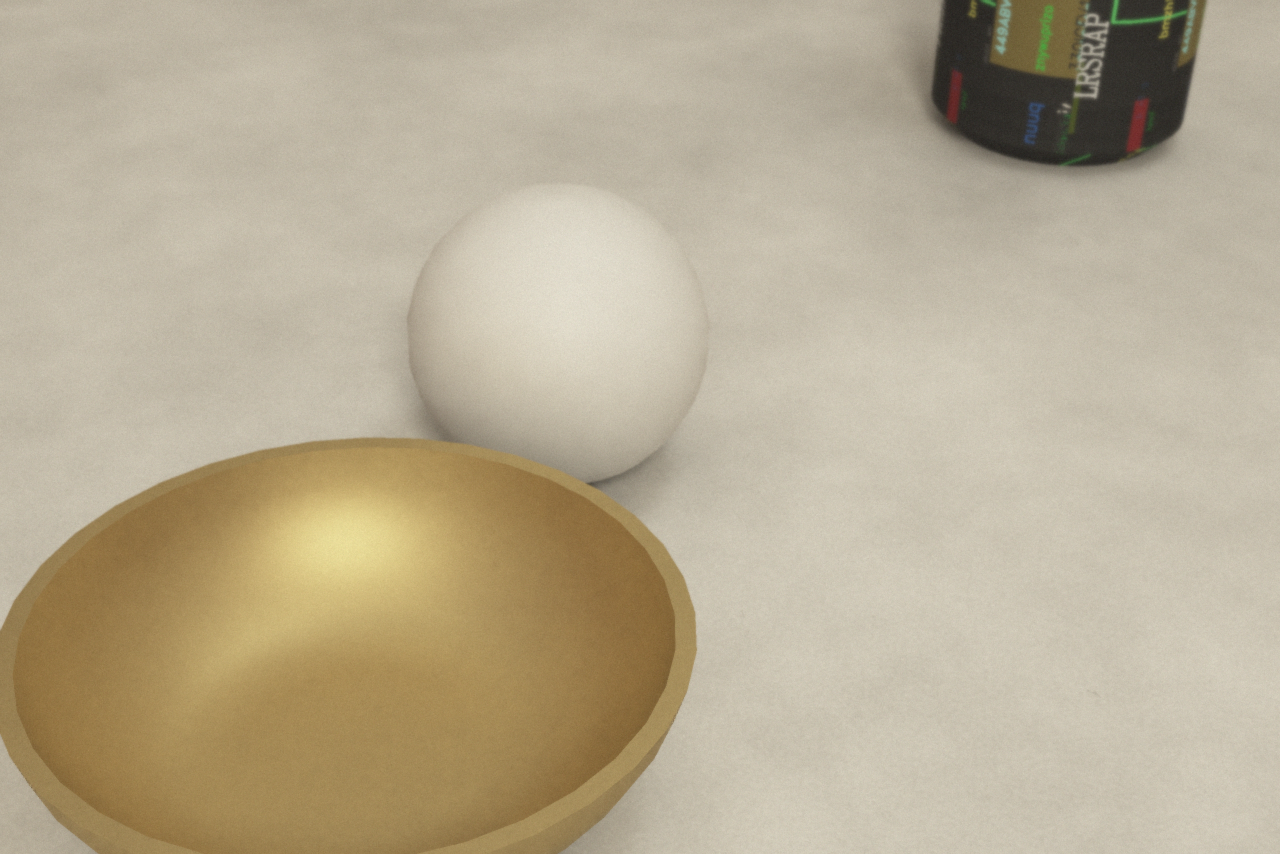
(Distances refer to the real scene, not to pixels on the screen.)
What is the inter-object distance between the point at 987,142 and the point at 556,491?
0.719 ft

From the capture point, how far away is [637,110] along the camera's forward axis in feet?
1.61

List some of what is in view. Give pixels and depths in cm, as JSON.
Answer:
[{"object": "bowl", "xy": [347, 657], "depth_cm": 29.2}]

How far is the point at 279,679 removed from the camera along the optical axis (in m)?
0.29

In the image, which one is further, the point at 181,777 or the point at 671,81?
the point at 671,81

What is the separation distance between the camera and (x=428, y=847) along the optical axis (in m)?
0.26

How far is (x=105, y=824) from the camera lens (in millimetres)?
227

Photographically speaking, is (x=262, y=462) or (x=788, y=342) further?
(x=788, y=342)

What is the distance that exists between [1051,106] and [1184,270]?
0.06 meters

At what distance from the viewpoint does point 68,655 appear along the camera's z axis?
0.881ft

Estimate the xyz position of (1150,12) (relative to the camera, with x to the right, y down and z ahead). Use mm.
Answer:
(122, -99, 441)

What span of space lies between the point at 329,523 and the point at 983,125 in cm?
23.2

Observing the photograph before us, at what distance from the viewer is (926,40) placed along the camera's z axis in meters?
0.54

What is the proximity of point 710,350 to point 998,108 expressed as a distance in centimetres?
12.4

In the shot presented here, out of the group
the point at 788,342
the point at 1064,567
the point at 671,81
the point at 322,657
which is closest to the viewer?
the point at 322,657

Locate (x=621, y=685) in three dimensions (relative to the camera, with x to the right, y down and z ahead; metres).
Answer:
(-0.003, 0.038, 0.273)

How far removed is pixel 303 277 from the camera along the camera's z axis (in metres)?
0.41

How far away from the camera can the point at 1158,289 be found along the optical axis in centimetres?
41.2
